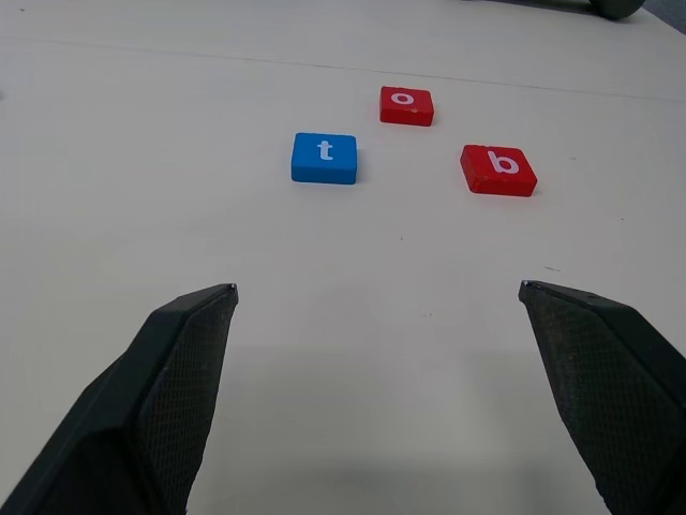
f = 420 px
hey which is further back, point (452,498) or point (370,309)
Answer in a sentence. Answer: Point (370,309) sits farther back.
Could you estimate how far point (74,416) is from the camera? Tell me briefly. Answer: Roughly 58 millimetres from the viewpoint.
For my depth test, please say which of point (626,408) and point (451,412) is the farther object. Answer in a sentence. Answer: Point (451,412) is the more distant one.
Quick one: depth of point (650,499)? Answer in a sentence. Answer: Point (650,499) sits about 62 millimetres away.
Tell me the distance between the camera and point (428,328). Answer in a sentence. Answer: It's roughly 150 millimetres from the lens.
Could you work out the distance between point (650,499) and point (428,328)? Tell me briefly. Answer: Estimated: 90 millimetres.
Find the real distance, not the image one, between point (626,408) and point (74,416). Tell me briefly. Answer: Close to 83 millimetres.
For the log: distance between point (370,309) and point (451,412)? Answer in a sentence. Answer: They're about 46 millimetres apart.
